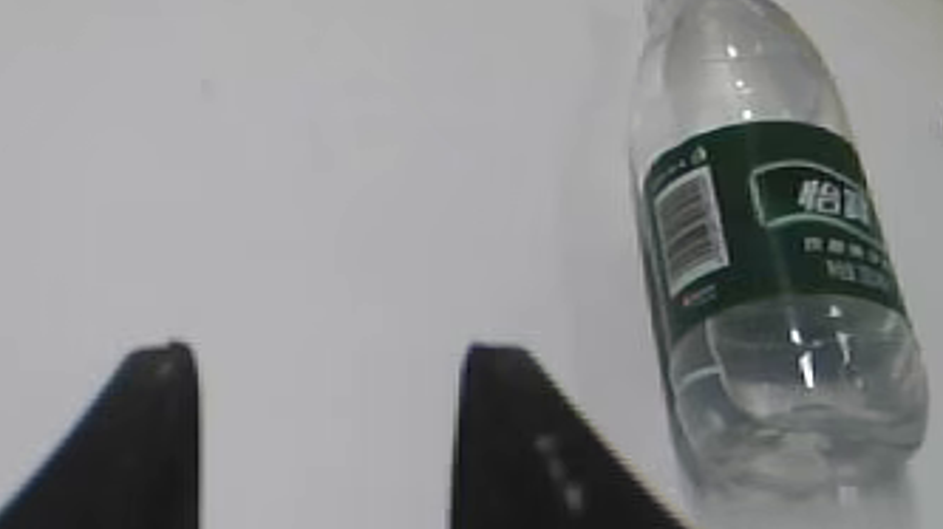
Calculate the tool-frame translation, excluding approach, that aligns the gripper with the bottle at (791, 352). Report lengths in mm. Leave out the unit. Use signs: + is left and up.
-116, -108
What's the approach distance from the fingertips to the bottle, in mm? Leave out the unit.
193
